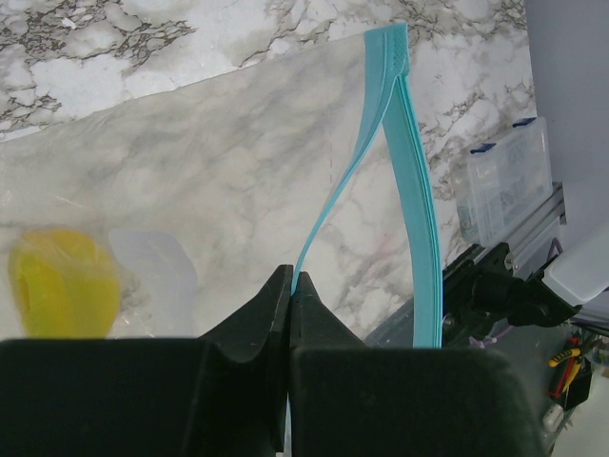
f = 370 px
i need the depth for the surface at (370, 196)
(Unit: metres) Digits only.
0.446

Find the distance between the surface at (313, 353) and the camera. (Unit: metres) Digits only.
0.032

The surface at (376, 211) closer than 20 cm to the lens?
No.

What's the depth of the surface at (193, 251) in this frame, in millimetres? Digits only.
332

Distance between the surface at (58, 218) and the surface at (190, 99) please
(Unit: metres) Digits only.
0.140

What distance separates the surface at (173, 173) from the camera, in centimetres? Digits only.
31.4

